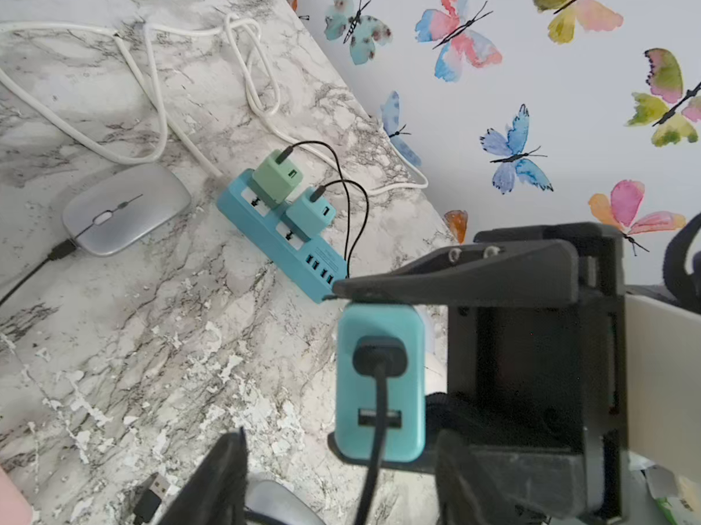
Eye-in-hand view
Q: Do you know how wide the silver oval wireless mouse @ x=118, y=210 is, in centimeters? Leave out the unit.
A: 5.7
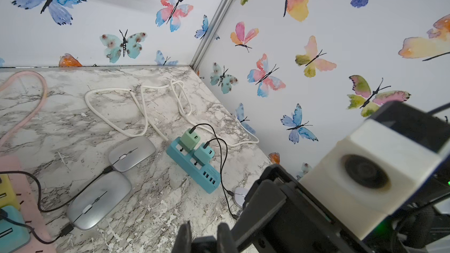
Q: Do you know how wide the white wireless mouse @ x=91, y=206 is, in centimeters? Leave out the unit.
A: 5.8
